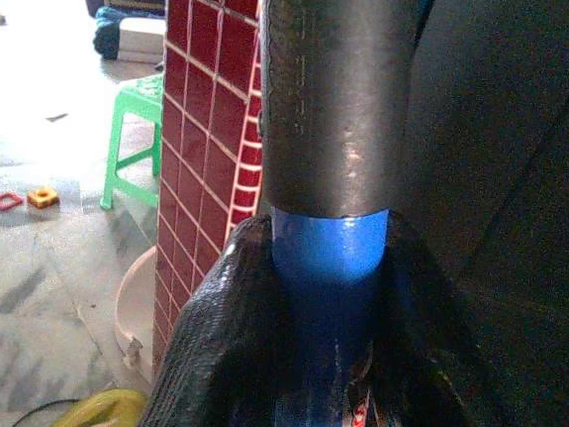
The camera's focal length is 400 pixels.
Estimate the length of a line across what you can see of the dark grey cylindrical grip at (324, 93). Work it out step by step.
Real size ≈ 2.3 cm
Edge pixels: (262, 93), (407, 93)
Size in the image = 407 - 262 = 145 px
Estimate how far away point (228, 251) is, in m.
0.074
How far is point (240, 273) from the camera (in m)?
0.067
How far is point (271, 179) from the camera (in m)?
0.066
